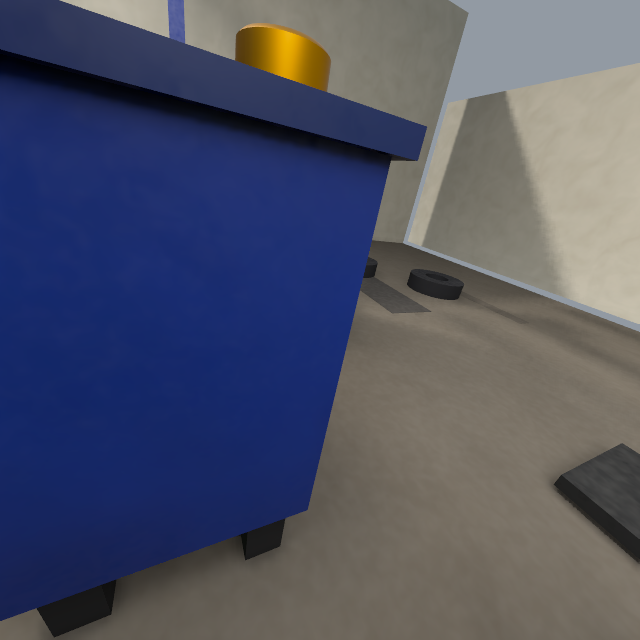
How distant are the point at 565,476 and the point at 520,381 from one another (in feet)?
2.855

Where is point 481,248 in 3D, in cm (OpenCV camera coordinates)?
(321.7, -142.4, 559.9)

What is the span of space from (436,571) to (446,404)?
32.78 inches

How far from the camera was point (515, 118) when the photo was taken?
493.7 centimetres

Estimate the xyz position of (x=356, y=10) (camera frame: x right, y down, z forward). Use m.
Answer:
(0.582, -4.932, 4.480)

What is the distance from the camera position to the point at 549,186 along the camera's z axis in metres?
4.525

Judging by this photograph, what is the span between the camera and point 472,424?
141.6 centimetres

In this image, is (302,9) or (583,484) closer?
(583,484)

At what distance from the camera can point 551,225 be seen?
4.523 m

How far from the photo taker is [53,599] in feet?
1.701

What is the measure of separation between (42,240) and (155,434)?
1.006 feet

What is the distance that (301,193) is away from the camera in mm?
365

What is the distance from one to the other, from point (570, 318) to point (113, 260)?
177.37 inches

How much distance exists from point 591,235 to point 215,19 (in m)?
6.146

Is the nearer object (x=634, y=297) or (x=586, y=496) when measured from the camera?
(x=586, y=496)

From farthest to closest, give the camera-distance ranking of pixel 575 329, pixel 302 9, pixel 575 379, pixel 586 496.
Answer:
1. pixel 302 9
2. pixel 575 329
3. pixel 575 379
4. pixel 586 496

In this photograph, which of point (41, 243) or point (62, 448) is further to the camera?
point (62, 448)

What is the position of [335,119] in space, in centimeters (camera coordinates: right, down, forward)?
(1.8, -23.0, 32.3)

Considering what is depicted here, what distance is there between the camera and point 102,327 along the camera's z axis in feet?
1.125

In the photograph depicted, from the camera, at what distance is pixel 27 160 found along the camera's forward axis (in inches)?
10.03

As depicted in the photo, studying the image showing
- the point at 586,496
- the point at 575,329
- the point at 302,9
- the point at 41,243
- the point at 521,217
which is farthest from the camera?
the point at 521,217

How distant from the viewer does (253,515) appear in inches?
25.72

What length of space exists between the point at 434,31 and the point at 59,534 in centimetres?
763.7
